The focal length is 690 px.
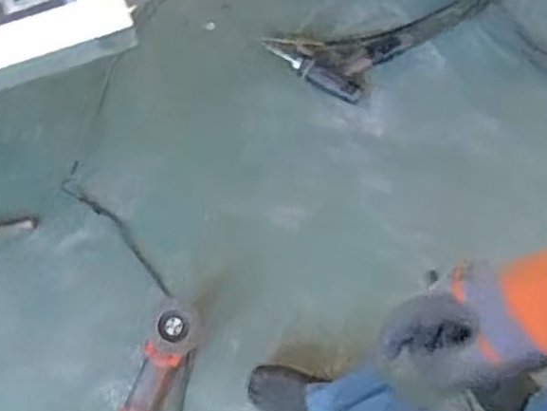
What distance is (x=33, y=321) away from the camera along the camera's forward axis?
1224mm

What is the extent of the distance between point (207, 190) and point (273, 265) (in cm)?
18.4

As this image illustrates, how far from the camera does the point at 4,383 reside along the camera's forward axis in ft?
3.882

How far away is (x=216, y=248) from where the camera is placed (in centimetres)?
126.5

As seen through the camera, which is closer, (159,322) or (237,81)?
(159,322)

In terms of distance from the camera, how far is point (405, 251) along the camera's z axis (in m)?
1.284

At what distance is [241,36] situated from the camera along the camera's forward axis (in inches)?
54.40

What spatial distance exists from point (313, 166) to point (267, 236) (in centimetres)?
16.2

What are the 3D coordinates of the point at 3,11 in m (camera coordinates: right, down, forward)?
(-0.321, -0.230, 0.786)

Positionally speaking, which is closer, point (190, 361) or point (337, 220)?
point (190, 361)

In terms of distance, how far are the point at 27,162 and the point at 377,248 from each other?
0.663m

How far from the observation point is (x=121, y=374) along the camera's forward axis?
3.945ft

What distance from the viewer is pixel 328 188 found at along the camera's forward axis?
1.302m

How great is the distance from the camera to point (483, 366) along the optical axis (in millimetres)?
457

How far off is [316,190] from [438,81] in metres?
0.342

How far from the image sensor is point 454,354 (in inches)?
18.31

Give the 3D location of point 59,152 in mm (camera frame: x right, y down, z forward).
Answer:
(-396, -99, 1243)

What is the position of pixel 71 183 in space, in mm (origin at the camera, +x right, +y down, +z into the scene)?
(-375, -41, 1253)

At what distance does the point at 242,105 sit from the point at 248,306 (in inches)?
14.90

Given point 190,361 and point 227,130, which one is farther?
point 227,130

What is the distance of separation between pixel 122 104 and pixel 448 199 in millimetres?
643
